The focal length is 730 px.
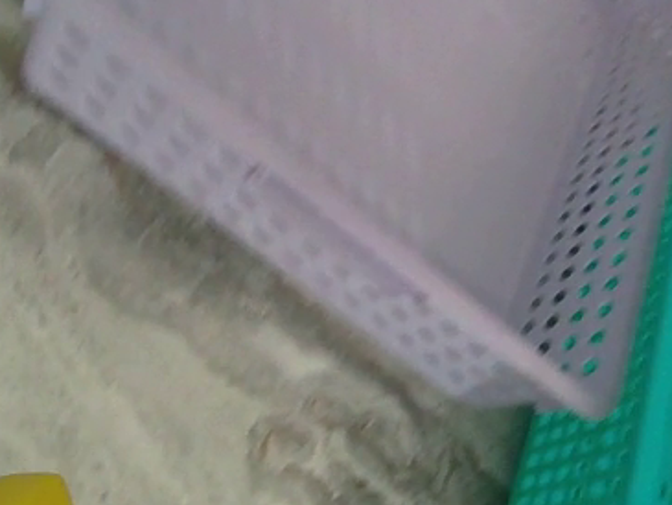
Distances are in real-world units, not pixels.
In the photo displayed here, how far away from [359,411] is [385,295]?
0.06 meters

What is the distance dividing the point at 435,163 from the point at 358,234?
14.5cm

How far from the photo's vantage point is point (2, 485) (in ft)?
0.29

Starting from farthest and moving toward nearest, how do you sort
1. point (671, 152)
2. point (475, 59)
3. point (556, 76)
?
point (556, 76)
point (475, 59)
point (671, 152)

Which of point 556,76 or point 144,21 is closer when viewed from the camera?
point 144,21

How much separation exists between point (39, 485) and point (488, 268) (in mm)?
296

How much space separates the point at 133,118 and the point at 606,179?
0.24 metres

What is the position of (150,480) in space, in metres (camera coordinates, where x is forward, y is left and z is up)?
(0.261, 0.064, -0.079)

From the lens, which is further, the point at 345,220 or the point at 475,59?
the point at 475,59

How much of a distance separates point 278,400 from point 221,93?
0.430 feet

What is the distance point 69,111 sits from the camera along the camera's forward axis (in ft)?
0.90

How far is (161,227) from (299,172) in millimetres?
83

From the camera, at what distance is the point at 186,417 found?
0.27 metres

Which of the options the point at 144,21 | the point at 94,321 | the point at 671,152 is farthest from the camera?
the point at 671,152

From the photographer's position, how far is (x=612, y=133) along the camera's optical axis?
393 millimetres

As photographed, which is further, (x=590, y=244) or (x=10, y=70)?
(x=590, y=244)

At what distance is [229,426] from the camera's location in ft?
0.92

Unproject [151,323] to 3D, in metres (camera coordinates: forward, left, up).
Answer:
(0.276, 0.067, -0.026)

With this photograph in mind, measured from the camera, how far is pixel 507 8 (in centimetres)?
43.0

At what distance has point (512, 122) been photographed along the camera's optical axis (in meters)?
0.41

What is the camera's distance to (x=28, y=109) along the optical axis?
10.83 inches

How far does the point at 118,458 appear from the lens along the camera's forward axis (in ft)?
0.85

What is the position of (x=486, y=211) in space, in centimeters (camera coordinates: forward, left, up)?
(37.6, -8.0, 2.2)
